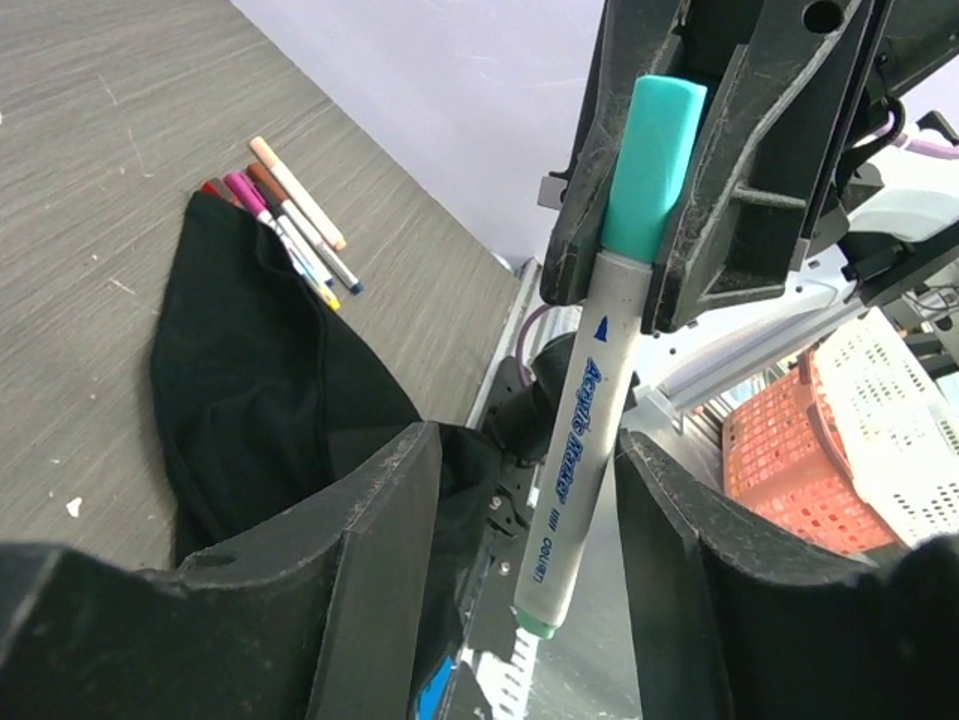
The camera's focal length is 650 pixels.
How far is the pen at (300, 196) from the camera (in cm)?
57.2
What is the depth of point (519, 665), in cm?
48.7
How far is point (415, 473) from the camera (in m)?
0.12
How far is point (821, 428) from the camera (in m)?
0.78
